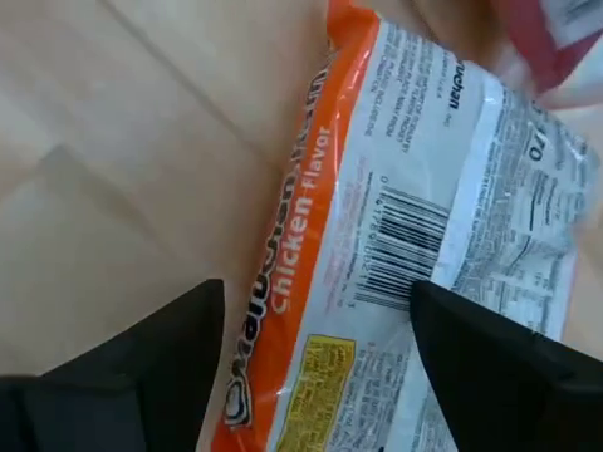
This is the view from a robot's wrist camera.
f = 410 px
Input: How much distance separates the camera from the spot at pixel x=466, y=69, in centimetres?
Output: Seen from the camera, the spot at pixel x=466, y=69 lies at a depth of 10.9 cm.
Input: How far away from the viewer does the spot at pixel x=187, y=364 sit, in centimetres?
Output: In this image, the depth of the spot at pixel x=187, y=364 is roughly 7.6 cm.
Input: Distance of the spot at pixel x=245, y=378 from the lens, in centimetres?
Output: Measured from the camera, the spot at pixel x=245, y=378 is 9.3 cm away.
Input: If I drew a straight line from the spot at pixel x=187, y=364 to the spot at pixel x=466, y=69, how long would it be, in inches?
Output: Going straight from the spot at pixel x=187, y=364 to the spot at pixel x=466, y=69 covers 3.9 in.
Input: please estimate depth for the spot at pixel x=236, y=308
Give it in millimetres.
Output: The spot at pixel x=236, y=308 sits 100 mm from the camera.
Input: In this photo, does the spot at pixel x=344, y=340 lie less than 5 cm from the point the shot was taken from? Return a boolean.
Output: False
